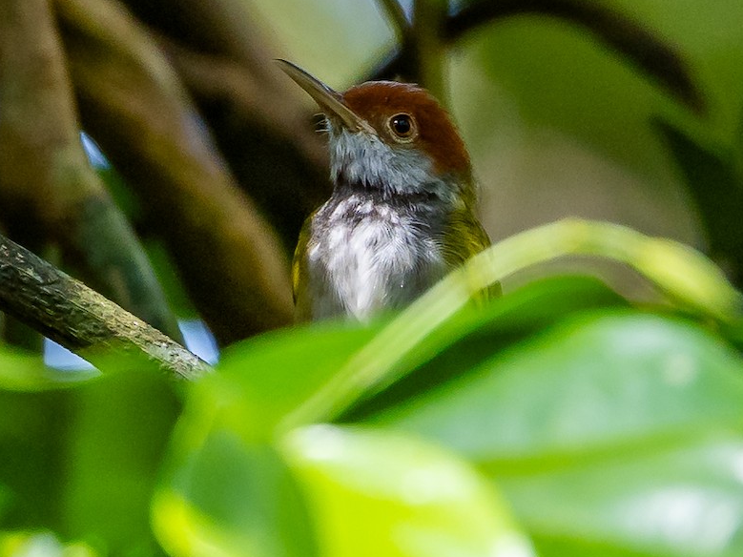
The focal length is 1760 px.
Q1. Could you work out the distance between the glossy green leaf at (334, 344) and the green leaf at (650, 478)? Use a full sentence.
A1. In the real scene, the glossy green leaf at (334, 344) and the green leaf at (650, 478) are separated by 4.9 cm, point to point.

